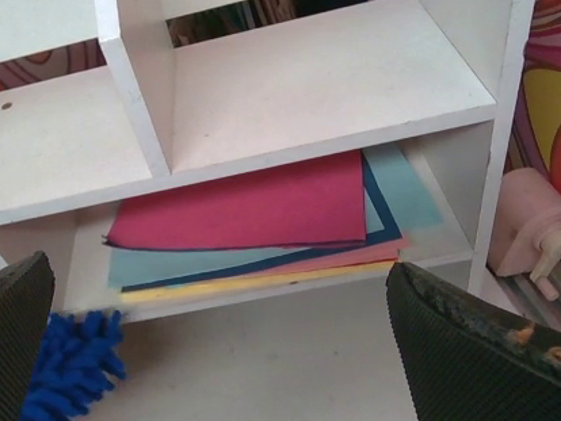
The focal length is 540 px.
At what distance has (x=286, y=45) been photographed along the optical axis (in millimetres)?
380

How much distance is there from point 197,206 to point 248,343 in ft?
0.484

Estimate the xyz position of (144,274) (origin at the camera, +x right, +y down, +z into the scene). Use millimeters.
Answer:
(-105, 49, 407)

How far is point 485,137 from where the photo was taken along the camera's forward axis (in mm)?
327

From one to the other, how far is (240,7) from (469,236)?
302mm

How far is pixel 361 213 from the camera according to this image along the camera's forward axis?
16.30 inches

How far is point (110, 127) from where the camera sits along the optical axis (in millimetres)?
347

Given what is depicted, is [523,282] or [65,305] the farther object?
[523,282]

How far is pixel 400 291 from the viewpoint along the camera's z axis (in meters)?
0.145

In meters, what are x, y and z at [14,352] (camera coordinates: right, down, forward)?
(-0.061, 0.033, 0.117)

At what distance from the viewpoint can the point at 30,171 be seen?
0.329 meters

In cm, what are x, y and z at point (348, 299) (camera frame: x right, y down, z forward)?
(6.4, 8.5, 52.2)

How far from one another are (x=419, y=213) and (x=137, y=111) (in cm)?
23.5

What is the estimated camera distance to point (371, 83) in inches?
13.13

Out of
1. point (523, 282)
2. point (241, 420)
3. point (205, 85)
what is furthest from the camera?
point (523, 282)

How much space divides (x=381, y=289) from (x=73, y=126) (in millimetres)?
321

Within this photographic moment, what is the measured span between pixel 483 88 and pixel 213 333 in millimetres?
330

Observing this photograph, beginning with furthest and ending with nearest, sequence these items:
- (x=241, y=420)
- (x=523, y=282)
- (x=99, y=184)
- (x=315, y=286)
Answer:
(x=523, y=282), (x=241, y=420), (x=315, y=286), (x=99, y=184)

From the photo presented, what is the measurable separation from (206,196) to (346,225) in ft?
0.394

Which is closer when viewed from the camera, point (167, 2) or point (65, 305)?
point (167, 2)

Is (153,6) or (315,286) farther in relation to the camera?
(315,286)

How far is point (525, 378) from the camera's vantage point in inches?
3.41

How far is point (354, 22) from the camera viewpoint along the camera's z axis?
1.264 ft
